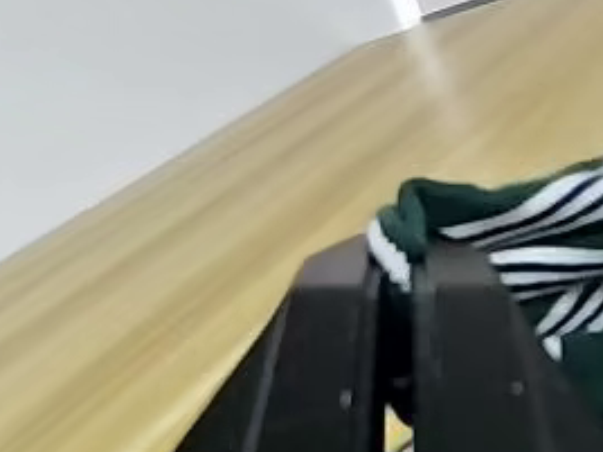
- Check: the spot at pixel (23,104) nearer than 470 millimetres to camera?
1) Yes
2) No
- 2
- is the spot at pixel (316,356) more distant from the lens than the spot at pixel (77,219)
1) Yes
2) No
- 2
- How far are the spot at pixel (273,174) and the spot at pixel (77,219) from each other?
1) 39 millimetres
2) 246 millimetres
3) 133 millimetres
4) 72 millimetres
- 2
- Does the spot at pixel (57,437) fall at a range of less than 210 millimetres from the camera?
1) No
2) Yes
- 1
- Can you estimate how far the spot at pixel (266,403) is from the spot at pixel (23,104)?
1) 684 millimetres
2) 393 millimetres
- 1
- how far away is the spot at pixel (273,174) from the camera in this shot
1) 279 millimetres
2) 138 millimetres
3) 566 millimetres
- 3
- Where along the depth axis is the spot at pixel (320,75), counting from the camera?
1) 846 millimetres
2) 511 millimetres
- 1
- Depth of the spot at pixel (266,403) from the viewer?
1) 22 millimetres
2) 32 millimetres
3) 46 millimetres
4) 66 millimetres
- 4
